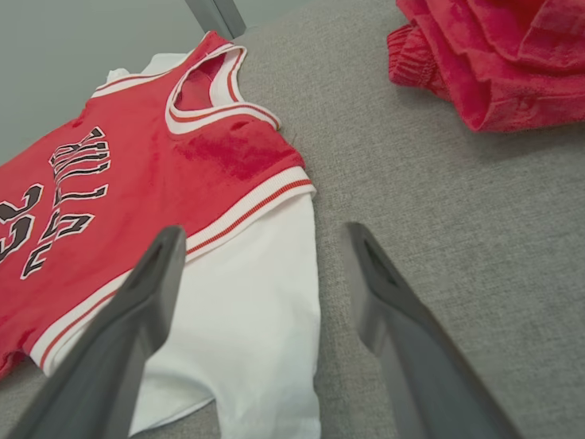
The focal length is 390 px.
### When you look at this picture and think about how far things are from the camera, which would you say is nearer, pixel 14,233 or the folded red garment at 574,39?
The folded red garment at 574,39 is closest.

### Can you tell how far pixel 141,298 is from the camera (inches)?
3.1 in or so.

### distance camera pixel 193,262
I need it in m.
It's about 0.186 m away.

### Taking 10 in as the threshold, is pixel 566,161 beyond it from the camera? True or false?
false

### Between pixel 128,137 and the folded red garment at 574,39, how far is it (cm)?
They're about 27.7 cm apart.

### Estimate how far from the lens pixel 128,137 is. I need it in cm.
Pixel 128,137 sits about 29.9 cm away.

